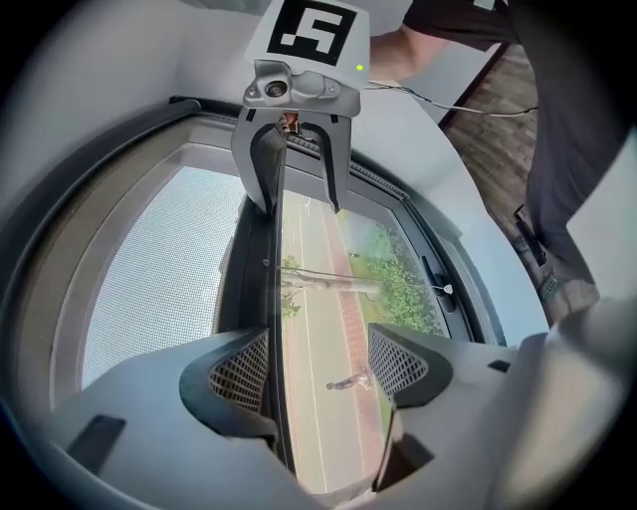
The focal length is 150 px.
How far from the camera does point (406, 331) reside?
0.090 meters

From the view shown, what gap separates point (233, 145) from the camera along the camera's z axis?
11.0 cm

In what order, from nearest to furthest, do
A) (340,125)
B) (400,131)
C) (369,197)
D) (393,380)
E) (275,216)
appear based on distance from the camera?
(393,380)
(340,125)
(275,216)
(400,131)
(369,197)

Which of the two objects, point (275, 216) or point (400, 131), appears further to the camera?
point (400, 131)

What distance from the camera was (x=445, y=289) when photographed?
34.3 centimetres

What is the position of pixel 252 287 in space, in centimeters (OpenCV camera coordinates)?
(-5.4, 2.7, 11.6)

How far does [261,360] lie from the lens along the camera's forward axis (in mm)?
93

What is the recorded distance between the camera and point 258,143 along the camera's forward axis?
0.114 m

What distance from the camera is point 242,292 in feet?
0.367

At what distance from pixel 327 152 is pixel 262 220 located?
0.295 ft

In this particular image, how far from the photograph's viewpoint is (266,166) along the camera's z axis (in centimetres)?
13.4

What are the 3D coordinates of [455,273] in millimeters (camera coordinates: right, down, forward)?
(395, 54, 345)

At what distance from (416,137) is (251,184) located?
1.828 feet

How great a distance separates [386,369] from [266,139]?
0.216 m

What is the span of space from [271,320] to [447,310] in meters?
0.460

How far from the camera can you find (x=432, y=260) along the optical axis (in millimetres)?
405

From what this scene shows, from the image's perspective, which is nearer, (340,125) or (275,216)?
(340,125)
